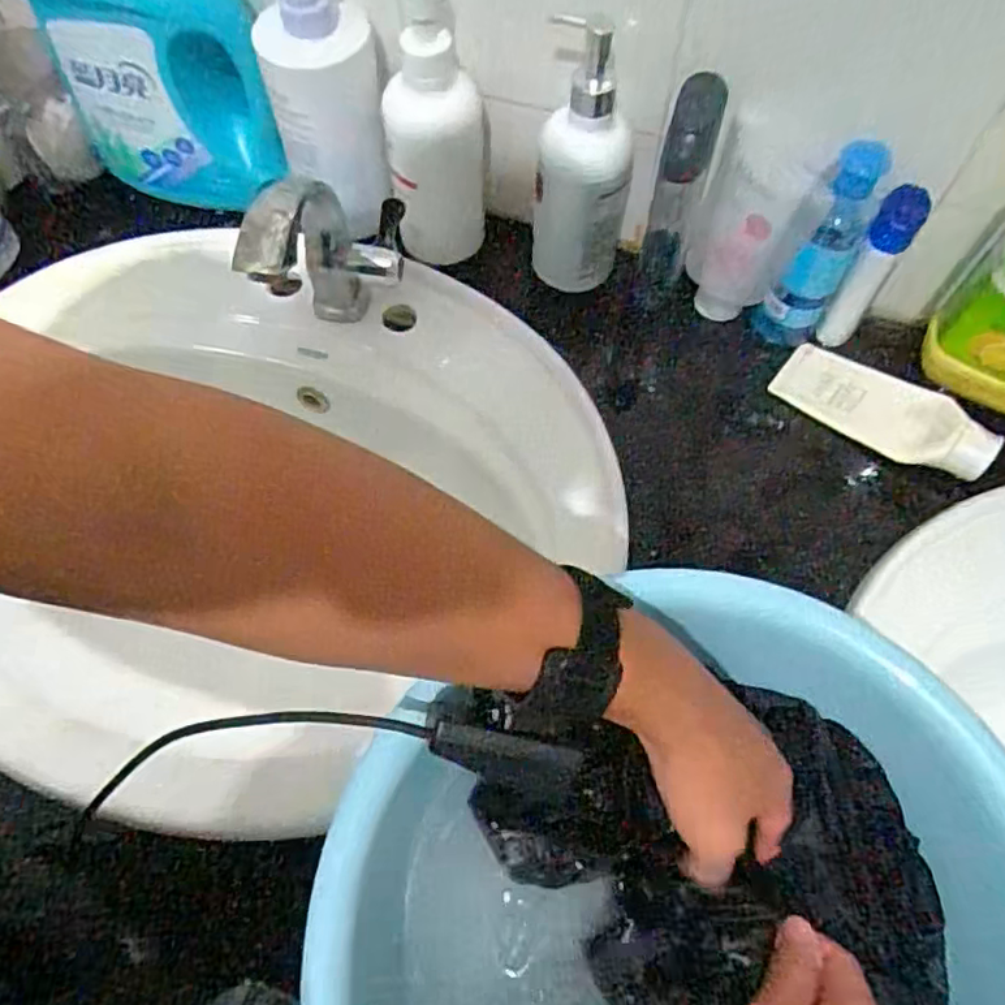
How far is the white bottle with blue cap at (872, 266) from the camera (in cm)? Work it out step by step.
Edge pixels: (919, 186), (819, 344)
Actual size: about 13.4 cm
Apparent size = sqrt((919 - 819)^2 + (344 - 186)^2) = 187 px
Focal length: about 750 px
Depth = focal length * actual size / apparent size = 750 * 13.4 / 187 = 53.7 cm
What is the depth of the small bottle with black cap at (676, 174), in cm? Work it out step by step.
Edge pixels: (709, 70), (645, 305)
Actual size: about 17.7 cm
Apparent size = sqrt((709 - 645)^2 + (305 - 70)^2) = 244 px
Depth = focal length * actual size / apparent size = 750 * 17.7 / 244 = 54.4 cm
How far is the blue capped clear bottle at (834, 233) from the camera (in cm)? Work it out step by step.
Edge pixels: (881, 142), (771, 344)
Actual size: about 16.0 cm
Apparent size = sqrt((881 - 771)^2 + (344 - 142)^2) = 230 px
Depth = focal length * actual size / apparent size = 750 * 16.0 / 230 = 52.2 cm
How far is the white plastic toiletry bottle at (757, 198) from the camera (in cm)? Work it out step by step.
Edge pixels: (793, 110), (718, 321)
Actual size: about 16.1 cm
Apparent size = sqrt((793 - 718)^2 + (321 - 110)^2) = 224 px
Depth = focal length * actual size / apparent size = 750 * 16.1 / 224 = 53.9 cm
